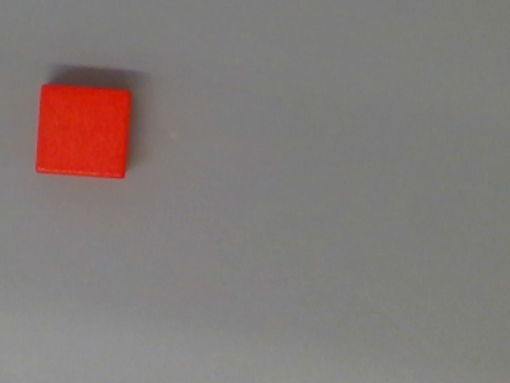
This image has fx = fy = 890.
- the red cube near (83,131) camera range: 441 millimeters
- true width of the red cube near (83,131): 44 millimeters
